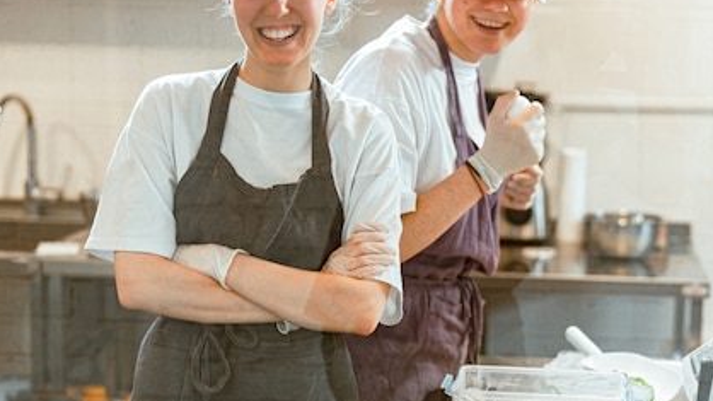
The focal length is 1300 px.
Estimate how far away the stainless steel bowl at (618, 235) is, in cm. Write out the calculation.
Edges: (584, 235), (659, 235)
True span ~ 14.6 cm
Span in the image = 659 - 584 = 75 px
Depth = focal length * true span / span in the image = 1300 * 14.6 / 75 = 253.1 cm
